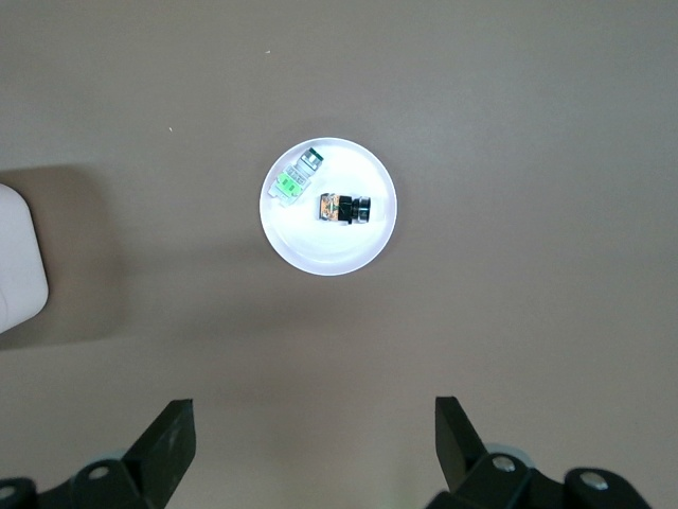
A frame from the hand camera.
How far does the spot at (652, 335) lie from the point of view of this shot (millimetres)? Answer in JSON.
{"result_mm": 587}
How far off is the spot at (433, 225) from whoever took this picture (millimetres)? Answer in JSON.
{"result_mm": 569}
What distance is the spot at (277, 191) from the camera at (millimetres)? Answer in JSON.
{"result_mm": 546}
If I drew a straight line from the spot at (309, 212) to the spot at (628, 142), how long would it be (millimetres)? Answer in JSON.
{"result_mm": 438}
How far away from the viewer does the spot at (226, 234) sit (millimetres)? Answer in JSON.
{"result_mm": 579}
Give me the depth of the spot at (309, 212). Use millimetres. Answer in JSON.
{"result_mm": 568}
